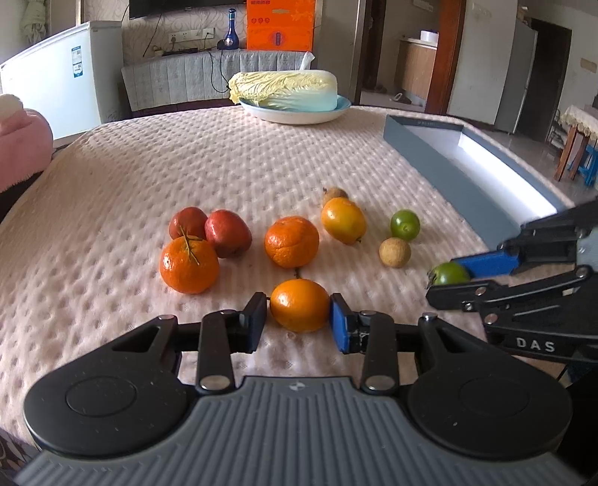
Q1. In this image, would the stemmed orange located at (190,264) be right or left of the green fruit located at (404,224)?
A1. left

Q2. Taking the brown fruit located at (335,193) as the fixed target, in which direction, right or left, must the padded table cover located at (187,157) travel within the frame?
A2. right

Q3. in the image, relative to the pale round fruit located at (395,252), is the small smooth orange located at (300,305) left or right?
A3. left

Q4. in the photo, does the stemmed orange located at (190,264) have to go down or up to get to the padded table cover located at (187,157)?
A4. up

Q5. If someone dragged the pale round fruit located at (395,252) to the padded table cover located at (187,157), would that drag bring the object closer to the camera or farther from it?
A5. farther

